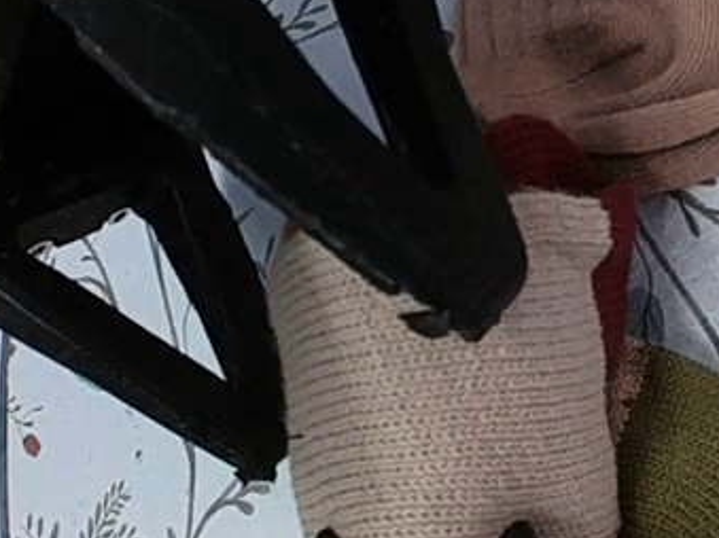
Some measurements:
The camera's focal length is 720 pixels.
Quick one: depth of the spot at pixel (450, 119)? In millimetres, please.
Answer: Around 89 mm.
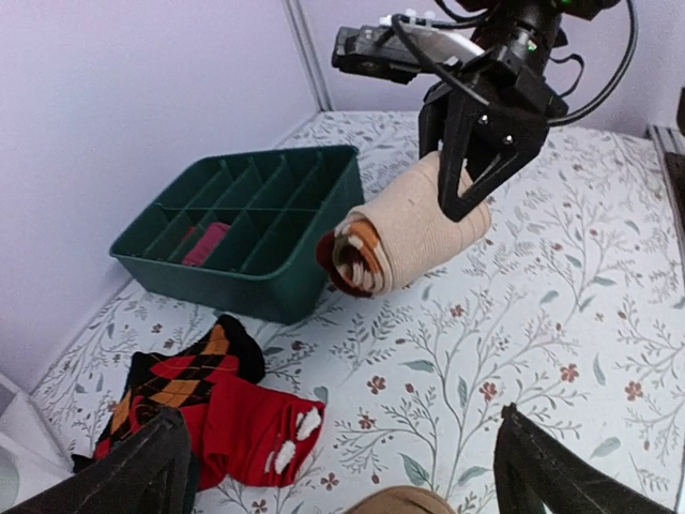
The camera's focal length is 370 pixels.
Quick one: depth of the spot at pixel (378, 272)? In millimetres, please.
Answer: Around 190 mm.
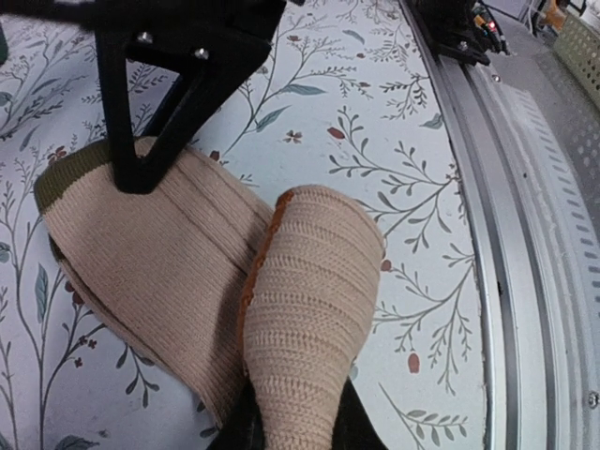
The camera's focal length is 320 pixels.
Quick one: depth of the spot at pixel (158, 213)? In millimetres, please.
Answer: Around 123 mm.
